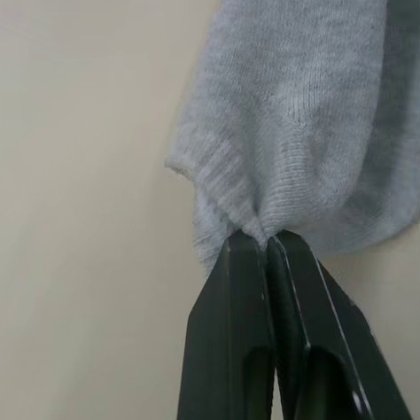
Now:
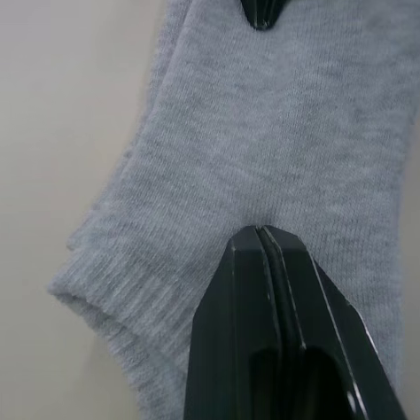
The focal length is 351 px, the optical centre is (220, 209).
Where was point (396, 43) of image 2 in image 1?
out of view
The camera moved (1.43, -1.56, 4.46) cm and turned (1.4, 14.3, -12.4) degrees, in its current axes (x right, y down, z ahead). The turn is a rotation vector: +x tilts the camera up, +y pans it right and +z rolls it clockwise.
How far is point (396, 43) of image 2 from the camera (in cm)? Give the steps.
In image 1: out of view, so can't triangulate
Depth by eye ≈ 10.4 cm
